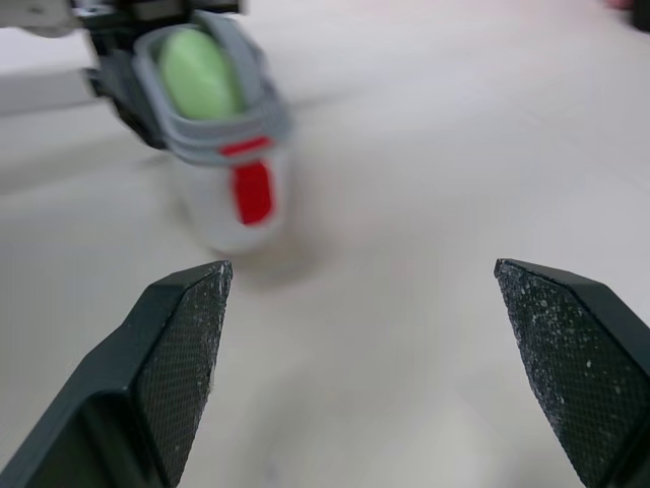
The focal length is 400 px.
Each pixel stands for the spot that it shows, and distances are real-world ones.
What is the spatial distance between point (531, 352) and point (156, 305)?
78 mm

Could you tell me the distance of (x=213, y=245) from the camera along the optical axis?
0.606 feet

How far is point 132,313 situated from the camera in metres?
0.07

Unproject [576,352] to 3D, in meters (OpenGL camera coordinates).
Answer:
(0.044, -0.019, -0.070)

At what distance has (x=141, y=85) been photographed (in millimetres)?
160

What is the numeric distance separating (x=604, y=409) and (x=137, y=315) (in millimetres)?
78

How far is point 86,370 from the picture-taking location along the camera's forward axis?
59mm

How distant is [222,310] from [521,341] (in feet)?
0.23

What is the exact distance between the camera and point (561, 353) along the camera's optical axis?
7.4cm

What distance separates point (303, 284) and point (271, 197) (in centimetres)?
4.1

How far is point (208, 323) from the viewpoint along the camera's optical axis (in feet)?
0.28

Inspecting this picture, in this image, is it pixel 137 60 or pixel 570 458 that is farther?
pixel 137 60

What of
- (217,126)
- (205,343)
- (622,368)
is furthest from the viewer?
(217,126)

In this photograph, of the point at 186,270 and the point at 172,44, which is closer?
the point at 186,270

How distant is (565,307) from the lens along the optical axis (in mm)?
75

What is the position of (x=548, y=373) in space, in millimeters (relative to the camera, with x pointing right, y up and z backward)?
(44, -26, -79)

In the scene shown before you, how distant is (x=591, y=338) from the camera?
6.6 cm

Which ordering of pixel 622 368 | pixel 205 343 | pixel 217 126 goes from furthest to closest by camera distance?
pixel 217 126 → pixel 205 343 → pixel 622 368

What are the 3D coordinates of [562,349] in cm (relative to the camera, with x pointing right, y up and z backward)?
(4.4, -2.0, -7.4)

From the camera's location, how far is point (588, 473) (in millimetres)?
68

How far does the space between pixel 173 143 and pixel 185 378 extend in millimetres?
102

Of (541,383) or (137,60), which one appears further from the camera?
(137,60)
